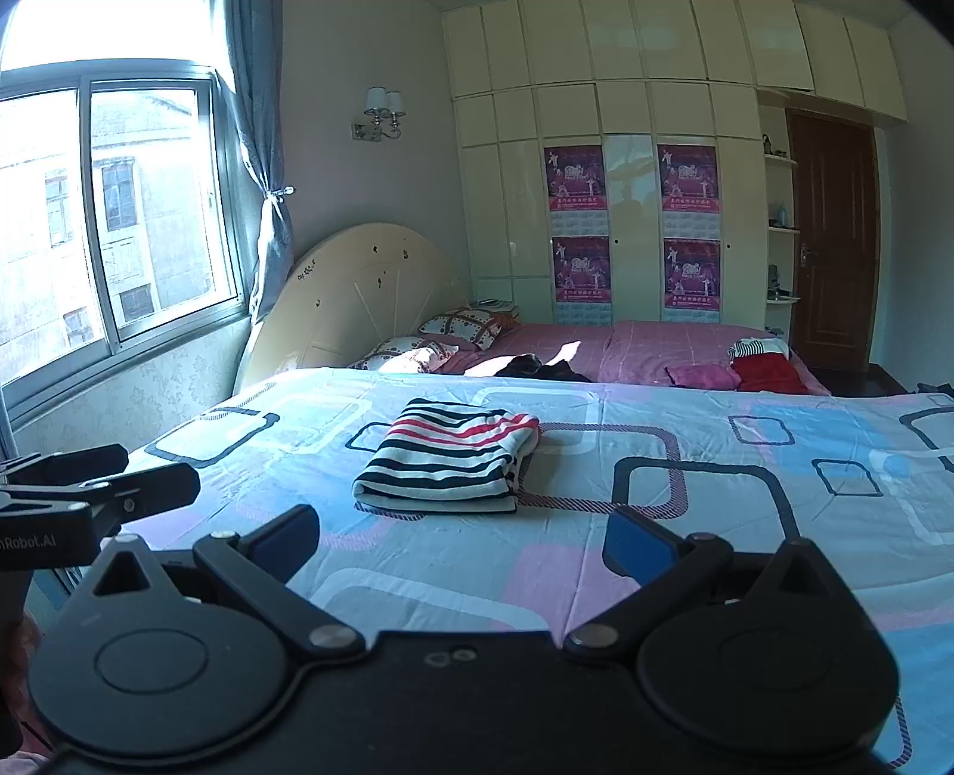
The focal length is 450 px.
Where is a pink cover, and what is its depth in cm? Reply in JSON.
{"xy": [641, 351], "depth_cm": 174.5}
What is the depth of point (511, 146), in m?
2.553
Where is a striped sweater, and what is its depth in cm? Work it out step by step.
Pixel: (448, 458)
Endpoints: (377, 450), (519, 468)
Size in the image = sqrt((519 - 377)**2 + (468 - 450)**2) = 143 px
Real size ~ 19.4 cm
Distance from the camera = focal length * real size / size in the image = 450 * 19.4 / 143 = 61.0 cm
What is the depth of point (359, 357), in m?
1.875
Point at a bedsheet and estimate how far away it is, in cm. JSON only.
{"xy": [514, 566], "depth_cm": 44.5}
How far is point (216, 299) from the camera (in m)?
1.331
